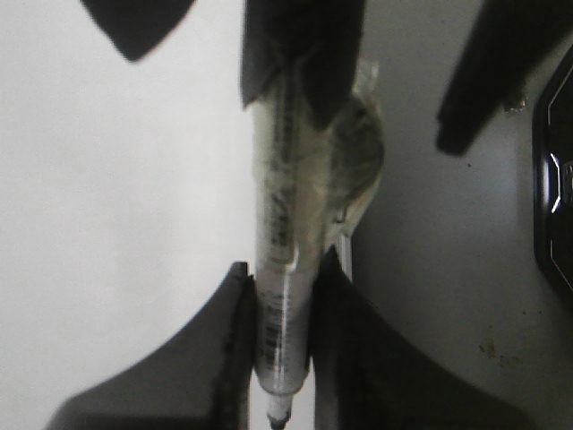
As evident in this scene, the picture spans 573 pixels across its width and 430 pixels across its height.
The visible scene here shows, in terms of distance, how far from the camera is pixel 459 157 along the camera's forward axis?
0.927m

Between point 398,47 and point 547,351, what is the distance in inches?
27.30

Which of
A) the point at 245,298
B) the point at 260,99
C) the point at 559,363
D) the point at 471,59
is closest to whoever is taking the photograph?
the point at 260,99

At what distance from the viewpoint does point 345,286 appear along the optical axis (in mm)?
104

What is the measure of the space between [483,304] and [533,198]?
0.234 m

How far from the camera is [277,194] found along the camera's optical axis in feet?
0.291

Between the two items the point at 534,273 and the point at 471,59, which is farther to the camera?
the point at 534,273

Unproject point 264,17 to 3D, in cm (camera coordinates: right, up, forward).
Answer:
(-0.4, 2.8, 7.1)

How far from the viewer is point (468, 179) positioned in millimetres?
920

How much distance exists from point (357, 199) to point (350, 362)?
0.037 meters

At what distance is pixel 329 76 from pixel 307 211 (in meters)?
0.028

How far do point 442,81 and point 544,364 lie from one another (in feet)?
1.964

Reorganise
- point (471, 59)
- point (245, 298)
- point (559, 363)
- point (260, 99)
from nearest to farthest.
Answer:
point (260, 99), point (245, 298), point (471, 59), point (559, 363)

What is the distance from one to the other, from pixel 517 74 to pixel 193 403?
0.456 ft

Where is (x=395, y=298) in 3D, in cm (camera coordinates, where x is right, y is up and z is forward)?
(23.8, -22.8, 97.1)

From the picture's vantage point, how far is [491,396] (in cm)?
6.5

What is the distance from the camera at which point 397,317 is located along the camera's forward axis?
38.16 inches

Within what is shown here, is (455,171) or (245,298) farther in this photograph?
(455,171)

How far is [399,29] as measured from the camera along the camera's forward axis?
3.234 ft

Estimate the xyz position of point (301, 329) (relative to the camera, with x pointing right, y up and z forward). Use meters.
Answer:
(0.003, -0.032, 0.105)

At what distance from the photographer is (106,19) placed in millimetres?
80

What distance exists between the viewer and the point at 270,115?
8.0cm
